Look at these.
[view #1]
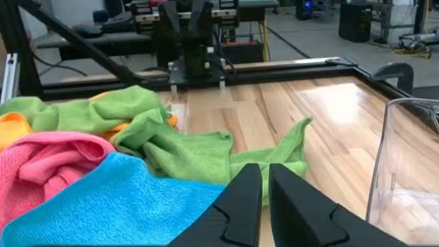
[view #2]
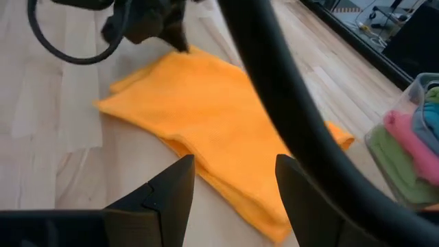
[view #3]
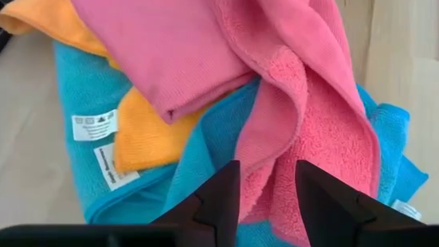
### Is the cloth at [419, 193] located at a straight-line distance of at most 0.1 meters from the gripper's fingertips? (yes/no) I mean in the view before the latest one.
no

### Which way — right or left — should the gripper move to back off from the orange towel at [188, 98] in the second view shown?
right

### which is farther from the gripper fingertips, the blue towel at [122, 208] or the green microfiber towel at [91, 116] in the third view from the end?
the green microfiber towel

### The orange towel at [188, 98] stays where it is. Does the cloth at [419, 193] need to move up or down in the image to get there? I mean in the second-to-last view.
up

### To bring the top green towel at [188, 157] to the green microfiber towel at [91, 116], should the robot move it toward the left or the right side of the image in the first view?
left

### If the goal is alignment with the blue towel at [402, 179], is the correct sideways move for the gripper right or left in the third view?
right

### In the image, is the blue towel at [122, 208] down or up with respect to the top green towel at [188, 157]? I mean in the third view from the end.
down

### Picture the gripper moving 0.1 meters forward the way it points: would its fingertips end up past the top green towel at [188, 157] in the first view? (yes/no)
no

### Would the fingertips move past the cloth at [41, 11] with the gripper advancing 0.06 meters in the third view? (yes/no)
no

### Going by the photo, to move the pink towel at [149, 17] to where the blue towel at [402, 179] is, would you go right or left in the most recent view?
right

